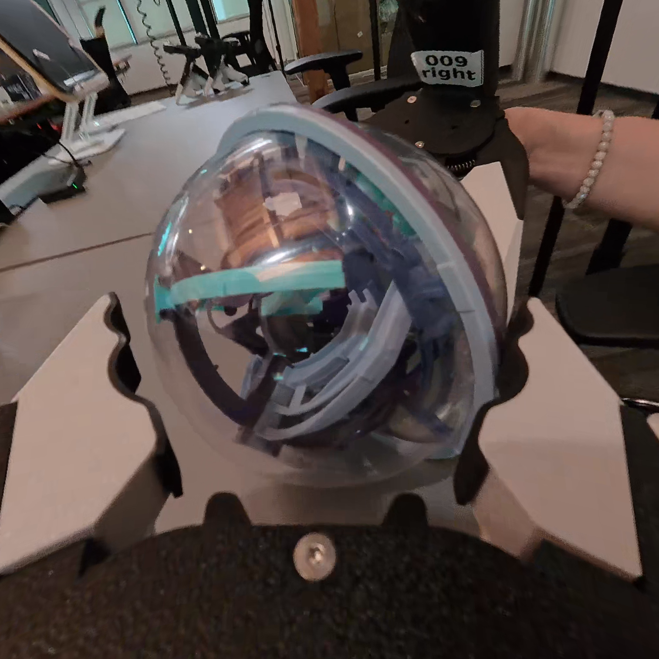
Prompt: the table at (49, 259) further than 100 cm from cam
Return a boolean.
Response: False

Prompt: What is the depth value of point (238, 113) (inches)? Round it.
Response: The depth is 36 in.

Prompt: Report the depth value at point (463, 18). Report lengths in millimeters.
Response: I'd estimate 165 mm.

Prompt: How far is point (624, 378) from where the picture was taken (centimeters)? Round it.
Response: I'd estimate 102 cm.

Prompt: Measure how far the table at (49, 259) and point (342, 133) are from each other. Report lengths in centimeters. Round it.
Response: 55 cm or so.

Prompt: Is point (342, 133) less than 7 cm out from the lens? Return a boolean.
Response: False

